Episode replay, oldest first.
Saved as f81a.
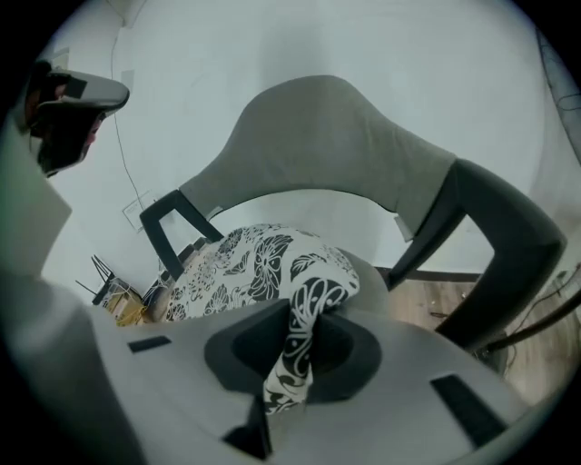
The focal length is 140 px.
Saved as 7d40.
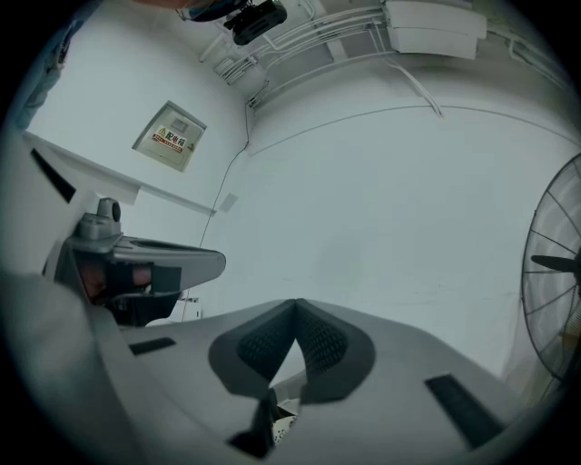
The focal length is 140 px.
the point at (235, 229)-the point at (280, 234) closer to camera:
the point at (280, 234)
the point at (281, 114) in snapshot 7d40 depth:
51.4in
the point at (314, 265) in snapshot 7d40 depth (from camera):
28.4in
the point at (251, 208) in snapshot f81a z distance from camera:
25.8in
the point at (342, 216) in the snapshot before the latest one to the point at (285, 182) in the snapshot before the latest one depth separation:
7.0in
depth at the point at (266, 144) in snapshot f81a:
11.0in
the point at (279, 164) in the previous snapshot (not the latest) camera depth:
11.9in
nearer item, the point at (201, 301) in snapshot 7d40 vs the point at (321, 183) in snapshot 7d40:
the point at (321, 183) in snapshot 7d40
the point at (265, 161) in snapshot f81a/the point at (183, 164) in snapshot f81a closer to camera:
the point at (265, 161) in snapshot f81a
